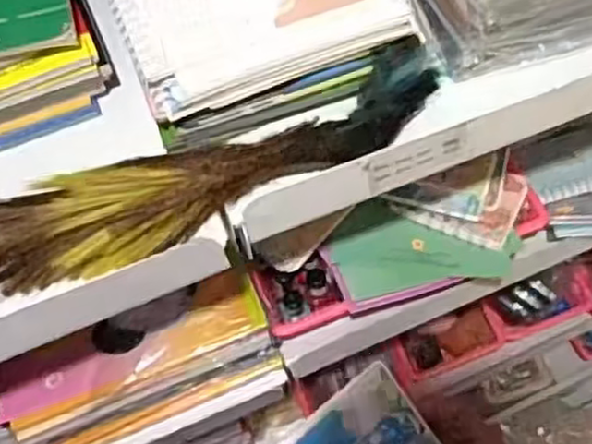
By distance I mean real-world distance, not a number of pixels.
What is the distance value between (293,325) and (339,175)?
0.632ft

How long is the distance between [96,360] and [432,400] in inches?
20.75

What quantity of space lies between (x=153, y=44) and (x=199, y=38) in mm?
26

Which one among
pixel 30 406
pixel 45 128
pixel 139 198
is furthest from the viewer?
pixel 30 406

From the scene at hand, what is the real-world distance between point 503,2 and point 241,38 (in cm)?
15.9

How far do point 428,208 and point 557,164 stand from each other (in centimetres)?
15.8

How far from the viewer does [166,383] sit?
0.575 meters

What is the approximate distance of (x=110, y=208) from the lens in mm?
391

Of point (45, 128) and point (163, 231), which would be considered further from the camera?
point (45, 128)

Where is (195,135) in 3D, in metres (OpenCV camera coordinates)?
(-0.059, -0.052, 0.433)

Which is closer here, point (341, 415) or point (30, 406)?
point (341, 415)

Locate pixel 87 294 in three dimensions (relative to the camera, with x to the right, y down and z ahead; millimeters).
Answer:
(-118, 42, 415)

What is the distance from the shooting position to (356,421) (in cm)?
41.5

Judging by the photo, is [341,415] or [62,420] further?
[62,420]

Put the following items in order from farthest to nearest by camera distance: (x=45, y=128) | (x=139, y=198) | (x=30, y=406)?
(x=30, y=406)
(x=45, y=128)
(x=139, y=198)

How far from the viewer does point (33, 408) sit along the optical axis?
0.546m

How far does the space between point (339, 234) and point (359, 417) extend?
212 mm

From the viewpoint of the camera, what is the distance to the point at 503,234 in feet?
1.921

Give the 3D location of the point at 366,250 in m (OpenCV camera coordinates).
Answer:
(0.060, 0.024, 0.597)

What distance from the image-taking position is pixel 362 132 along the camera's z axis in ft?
1.340

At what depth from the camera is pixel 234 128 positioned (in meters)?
0.434

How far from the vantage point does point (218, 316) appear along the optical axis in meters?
0.568

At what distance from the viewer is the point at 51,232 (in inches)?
15.30
